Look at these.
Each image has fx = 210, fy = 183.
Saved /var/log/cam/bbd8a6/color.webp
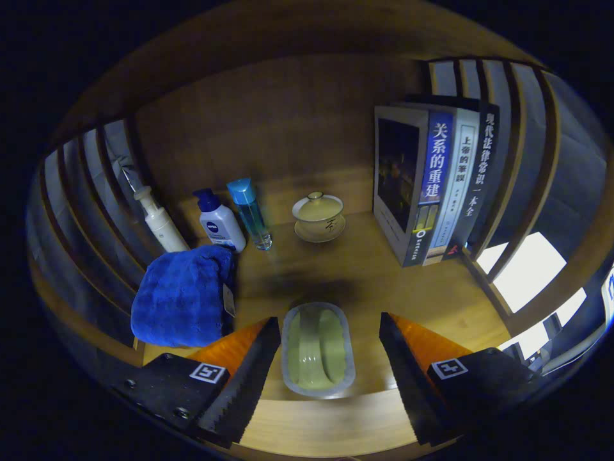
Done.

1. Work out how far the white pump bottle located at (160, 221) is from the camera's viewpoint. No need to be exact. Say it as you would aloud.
Thirty-two centimetres.
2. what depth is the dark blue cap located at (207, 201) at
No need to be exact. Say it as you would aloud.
Thirty-two centimetres.
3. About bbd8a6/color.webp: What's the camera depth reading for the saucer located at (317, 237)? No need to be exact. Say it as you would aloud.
Thirty-eight centimetres.
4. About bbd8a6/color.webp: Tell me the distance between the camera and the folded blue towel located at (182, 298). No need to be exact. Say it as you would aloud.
Twenty-four centimetres.
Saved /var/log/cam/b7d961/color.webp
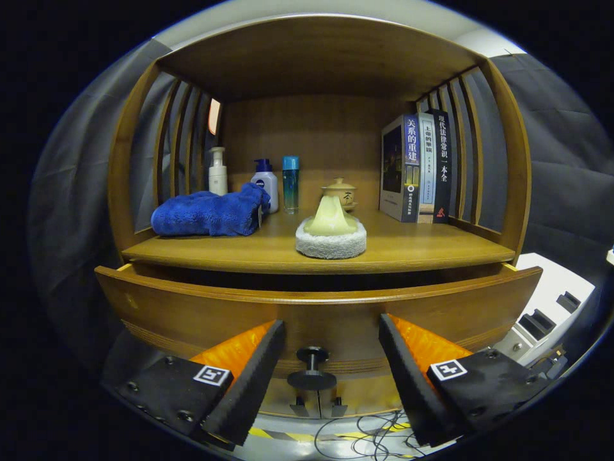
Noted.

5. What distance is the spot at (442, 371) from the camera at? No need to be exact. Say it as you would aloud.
Five centimetres.
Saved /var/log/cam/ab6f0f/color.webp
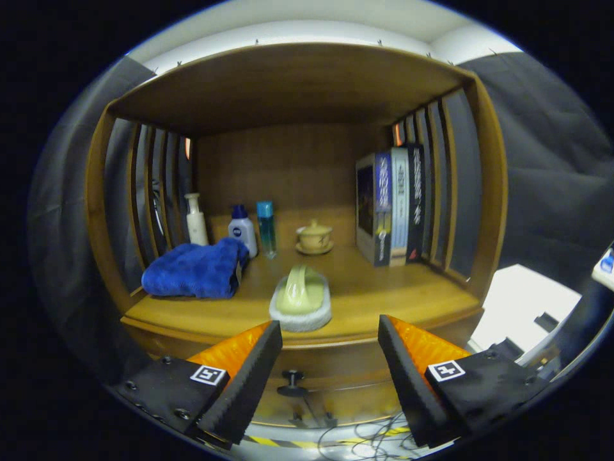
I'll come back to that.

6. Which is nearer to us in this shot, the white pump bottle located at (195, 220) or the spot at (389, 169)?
The spot at (389, 169).
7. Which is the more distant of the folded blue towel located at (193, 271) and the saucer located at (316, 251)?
The saucer.
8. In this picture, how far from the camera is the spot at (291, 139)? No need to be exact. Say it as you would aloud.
Fifty-two centimetres.
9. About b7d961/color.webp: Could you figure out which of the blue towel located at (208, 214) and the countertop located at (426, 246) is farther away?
The blue towel.
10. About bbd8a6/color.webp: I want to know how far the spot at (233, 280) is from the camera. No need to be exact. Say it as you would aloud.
Thirty-three centimetres.
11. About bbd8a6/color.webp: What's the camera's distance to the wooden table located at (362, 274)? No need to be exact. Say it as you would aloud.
Thirty-one centimetres.
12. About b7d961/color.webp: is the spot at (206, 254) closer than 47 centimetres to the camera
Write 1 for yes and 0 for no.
1
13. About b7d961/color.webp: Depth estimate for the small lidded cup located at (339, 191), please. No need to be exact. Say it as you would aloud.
Forty-seven centimetres.
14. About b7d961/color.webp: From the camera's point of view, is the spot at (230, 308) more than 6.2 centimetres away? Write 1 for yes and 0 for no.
1
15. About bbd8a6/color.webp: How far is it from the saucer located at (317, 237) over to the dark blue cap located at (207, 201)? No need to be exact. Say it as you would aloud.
Twenty-one centimetres.
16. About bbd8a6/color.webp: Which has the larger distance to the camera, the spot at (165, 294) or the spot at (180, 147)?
The spot at (180, 147).
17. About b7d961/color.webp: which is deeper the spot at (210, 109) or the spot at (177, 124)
The spot at (210, 109).
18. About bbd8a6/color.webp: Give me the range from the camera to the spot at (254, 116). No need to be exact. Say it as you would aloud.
Thirty centimetres.
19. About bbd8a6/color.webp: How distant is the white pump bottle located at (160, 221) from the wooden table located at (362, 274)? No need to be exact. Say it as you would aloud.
Thirty-seven centimetres.
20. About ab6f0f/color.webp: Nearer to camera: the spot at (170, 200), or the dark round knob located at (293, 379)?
The dark round knob located at (293, 379).
